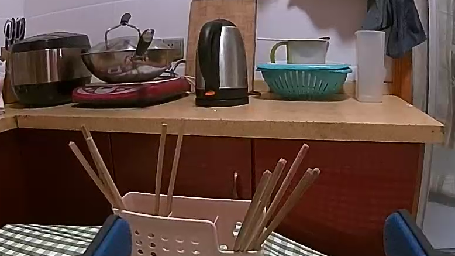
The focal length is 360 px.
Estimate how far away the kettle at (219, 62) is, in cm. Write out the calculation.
True size ≈ 13.9 cm
Edges: (196, 62), (246, 62)
Size in the image = 246 - 196 = 50 px
Depth = focal length * true size / size in the image = 360 * 13.9 / 50 = 100.1 cm
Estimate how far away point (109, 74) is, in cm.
103.0
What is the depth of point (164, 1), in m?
1.347
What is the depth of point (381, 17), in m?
1.097
